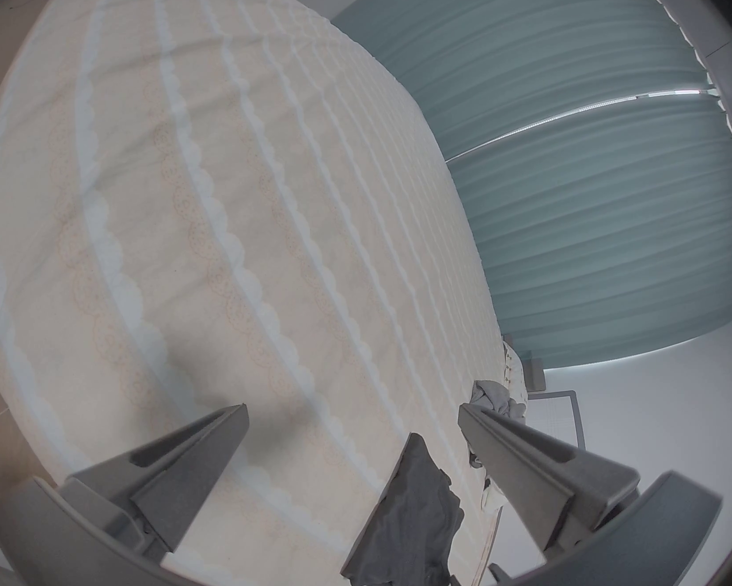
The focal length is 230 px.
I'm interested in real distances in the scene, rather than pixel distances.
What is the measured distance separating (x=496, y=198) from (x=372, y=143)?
1319mm

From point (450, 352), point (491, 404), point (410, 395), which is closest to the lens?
point (410, 395)

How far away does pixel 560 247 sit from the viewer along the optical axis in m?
1.23

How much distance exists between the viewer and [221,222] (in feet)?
0.47

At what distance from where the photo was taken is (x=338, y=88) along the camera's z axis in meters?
0.34

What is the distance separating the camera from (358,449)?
202 mm

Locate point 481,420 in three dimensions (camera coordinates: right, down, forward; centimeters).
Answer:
(4.4, 4.7, 7.4)

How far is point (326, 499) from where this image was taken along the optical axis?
6.13 inches

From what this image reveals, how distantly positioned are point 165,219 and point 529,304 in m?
1.89

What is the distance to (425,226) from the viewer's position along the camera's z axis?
494mm

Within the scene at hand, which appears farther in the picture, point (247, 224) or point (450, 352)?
point (450, 352)

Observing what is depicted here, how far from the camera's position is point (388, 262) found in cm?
32.1

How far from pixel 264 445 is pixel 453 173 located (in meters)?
1.69

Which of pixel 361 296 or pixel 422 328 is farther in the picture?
pixel 422 328

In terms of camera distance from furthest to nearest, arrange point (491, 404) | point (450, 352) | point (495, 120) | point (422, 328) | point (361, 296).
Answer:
point (495, 120)
point (491, 404)
point (450, 352)
point (422, 328)
point (361, 296)

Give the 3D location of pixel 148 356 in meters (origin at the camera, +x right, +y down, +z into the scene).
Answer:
(-0.118, 0.034, 0.090)

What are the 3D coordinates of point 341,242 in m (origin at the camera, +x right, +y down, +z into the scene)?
(-0.026, -0.055, 0.248)

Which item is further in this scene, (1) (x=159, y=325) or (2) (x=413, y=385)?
(2) (x=413, y=385)

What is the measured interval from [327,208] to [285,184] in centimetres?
5.5

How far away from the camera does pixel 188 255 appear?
120mm

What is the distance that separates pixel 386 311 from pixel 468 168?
1.50 meters

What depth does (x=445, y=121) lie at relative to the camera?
1275mm

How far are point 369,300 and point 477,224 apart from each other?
4.878 ft
